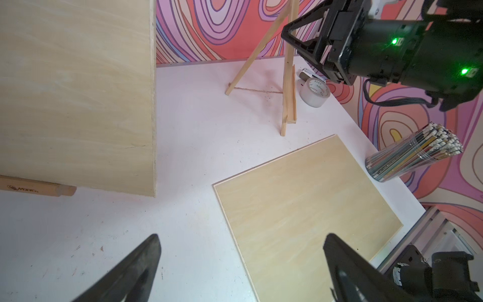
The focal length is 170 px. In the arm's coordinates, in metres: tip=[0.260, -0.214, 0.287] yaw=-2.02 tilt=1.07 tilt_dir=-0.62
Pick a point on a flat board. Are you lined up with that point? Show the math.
Flat board: at (300, 209)
Going straight down, the gripper lands at: (201, 259)
Offset right in the image ≈ 0.223 m
Offset up in the image ≈ 0.097 m
Image right, in the arm's axes = (cos(yaw), sin(yaw)) = (cos(-2.02), sin(-2.02)) = (-0.434, -0.901)
Image up, in the arm's axes = (-sin(yaw), cos(yaw)) = (0.901, -0.434)
Move = offset right * image right + offset up * image up = 0.223 * (-0.434, -0.901) + 0.097 * (0.901, -0.434) = (-0.009, -0.243) m
New position = tip + move = (0.260, -0.214) + (-0.009, -0.243) = (0.251, -0.457) m
Distance to move = sqrt((-0.009)^2 + (-0.243)^2) = 0.243 m
Lined up (within 0.02 m)? 0.243 >= 0.02, so no
